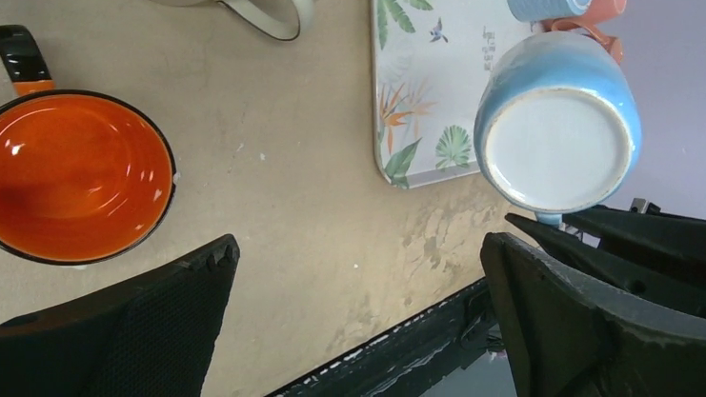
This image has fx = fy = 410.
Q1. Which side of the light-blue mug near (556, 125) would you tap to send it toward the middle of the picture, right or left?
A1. right

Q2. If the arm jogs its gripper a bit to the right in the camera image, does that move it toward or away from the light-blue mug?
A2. toward

